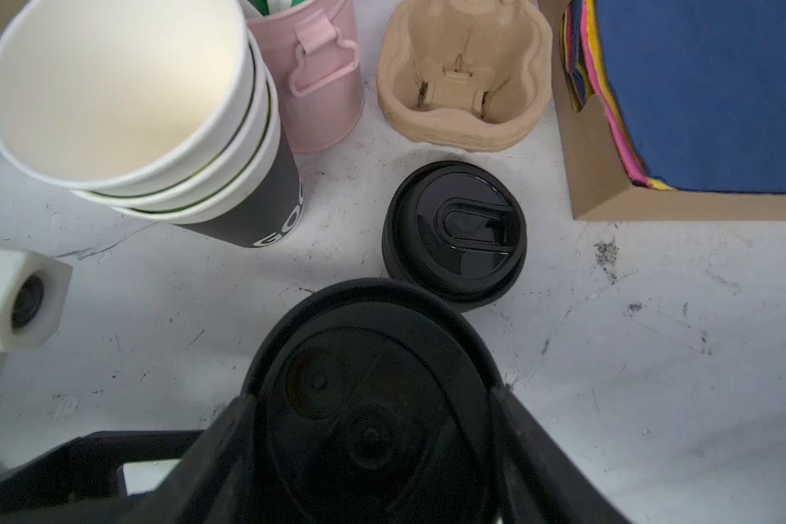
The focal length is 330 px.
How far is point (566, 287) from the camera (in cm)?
22.1
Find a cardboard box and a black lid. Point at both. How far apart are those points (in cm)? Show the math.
Cardboard box: pixel (604, 194), depth ≈ 20.0 cm
Black lid: pixel (453, 243), depth ≈ 18.6 cm
Offset across the image ≈ 10.1 cm
Depth offset = 20.0 - 18.6 = 1.4 cm
Total distance = √(offset across the image² + depth offset²) = √(10.1² + 1.4²) = 10.2 cm
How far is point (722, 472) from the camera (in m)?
0.191
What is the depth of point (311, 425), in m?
0.092
